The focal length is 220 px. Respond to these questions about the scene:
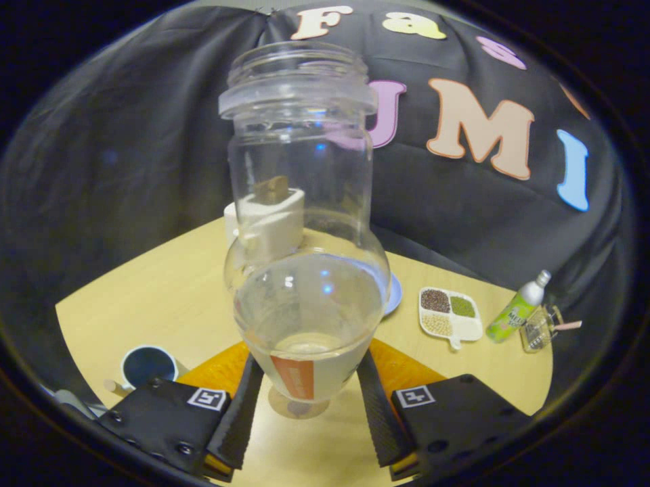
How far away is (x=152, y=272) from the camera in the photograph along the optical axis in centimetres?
44.6

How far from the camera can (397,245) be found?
0.783 meters

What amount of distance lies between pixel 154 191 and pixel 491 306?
45.46 inches

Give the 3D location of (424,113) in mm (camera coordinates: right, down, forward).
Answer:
(315, -470, 527)

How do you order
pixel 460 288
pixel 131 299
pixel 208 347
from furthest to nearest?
1. pixel 460 288
2. pixel 131 299
3. pixel 208 347

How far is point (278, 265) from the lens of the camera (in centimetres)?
6.9

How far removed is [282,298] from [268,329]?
0.050ft

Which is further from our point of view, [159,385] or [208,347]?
[208,347]

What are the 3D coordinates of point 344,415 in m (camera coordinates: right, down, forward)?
(0.032, 0.268, 0.212)

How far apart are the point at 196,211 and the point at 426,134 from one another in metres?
0.953

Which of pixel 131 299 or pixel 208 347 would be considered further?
pixel 131 299

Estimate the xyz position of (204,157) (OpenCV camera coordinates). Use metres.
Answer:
(-0.508, -0.431, 0.780)

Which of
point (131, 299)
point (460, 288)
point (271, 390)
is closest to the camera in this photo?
point (271, 390)

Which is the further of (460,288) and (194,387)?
(460,288)

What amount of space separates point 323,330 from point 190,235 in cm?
74.2

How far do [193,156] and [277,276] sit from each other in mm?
943

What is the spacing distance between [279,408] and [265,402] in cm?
2.3

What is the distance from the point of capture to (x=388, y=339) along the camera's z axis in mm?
351

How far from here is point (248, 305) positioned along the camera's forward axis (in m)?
0.072

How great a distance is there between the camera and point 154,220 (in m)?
0.672

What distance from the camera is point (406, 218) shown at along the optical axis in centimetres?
72.3

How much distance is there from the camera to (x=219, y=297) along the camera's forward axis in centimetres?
41.1

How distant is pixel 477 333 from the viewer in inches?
13.25
